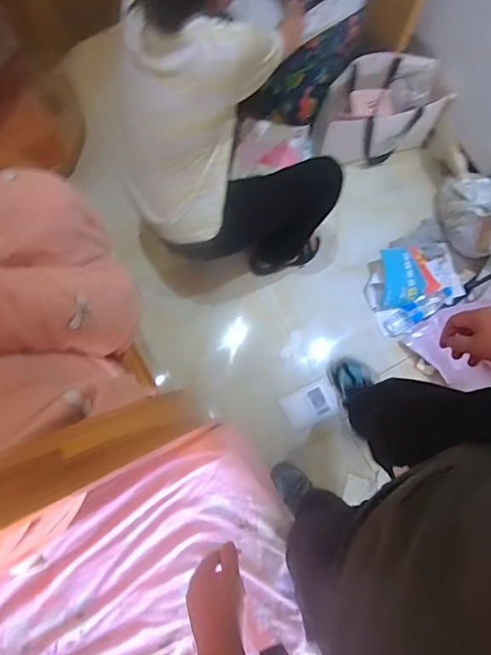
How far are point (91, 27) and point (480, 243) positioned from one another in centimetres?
209.9

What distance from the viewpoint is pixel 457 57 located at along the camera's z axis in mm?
1440

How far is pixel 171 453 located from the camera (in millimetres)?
1075

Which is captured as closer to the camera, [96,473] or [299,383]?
[96,473]

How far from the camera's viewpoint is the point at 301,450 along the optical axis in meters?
1.526

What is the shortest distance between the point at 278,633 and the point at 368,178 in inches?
51.92

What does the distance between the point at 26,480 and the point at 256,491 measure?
61.3cm

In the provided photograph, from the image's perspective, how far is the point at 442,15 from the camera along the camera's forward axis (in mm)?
1369

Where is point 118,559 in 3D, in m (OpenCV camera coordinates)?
(-0.273, 0.499, 1.036)

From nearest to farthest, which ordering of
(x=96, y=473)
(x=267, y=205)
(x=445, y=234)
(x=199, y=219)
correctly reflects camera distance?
(x=96, y=473)
(x=199, y=219)
(x=267, y=205)
(x=445, y=234)

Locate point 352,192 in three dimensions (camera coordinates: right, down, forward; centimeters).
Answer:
(35.8, -45.2, 162.5)

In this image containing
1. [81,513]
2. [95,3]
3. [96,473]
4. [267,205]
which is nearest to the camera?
[96,473]

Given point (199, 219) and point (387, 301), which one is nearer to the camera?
point (199, 219)

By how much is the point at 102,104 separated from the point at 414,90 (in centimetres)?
98.2

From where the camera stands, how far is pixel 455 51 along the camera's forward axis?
56.19 inches

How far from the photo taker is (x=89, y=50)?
4.931 ft

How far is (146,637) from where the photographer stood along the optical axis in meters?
1.039

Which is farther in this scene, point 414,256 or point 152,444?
point 414,256

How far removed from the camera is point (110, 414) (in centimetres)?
69.1

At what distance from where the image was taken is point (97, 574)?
1024mm

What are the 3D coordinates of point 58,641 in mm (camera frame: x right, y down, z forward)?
(-393, 661, 1012)

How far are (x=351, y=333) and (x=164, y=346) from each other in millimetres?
605

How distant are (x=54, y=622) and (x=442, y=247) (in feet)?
4.793
